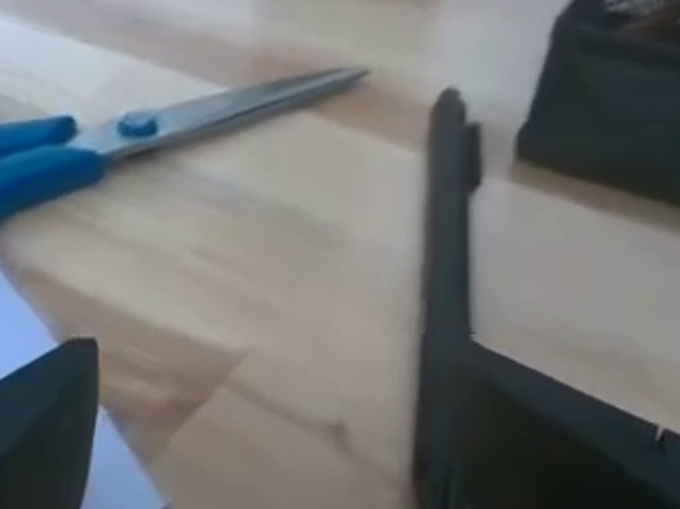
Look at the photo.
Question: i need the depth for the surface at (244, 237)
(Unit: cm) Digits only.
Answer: 17.1

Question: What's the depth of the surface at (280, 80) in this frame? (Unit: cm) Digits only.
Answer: 22.6

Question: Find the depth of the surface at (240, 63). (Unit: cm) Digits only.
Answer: 24.3

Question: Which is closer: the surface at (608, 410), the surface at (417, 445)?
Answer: surface at (608, 410)

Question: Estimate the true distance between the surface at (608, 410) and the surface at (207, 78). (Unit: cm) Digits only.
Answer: 17.9

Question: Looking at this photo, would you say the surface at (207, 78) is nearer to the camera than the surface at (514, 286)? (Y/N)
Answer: N

